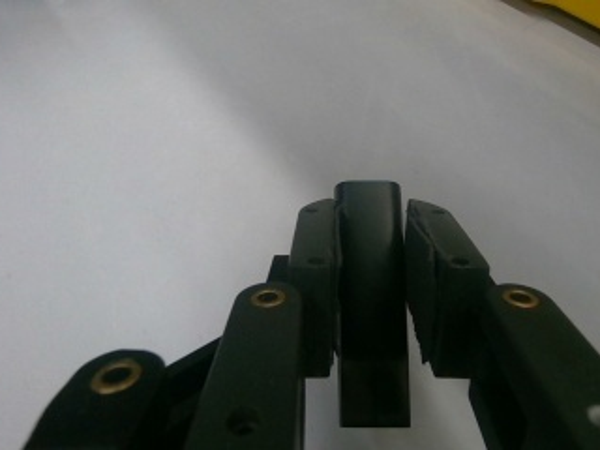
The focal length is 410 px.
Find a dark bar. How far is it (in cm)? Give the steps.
Pixel: (374, 344)
Opposite edges: (370, 182), (375, 426)
Size in pixels = √((375 - 370)² + (426 - 182)²) = 244 px
Real size ≈ 5.4 cm
Distance from the camera = focal length × real size / size in pixels = 410 × 5.4 / 244 = 9.1 cm
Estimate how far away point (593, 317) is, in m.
0.12
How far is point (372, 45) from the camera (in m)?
0.19
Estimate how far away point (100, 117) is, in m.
0.16
